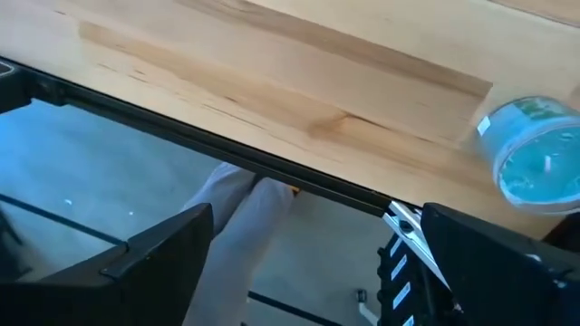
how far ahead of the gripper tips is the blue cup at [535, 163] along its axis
3.9 centimetres.
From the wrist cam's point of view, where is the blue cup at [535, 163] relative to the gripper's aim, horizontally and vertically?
Right 10.8 centimetres; up 0.5 centimetres.
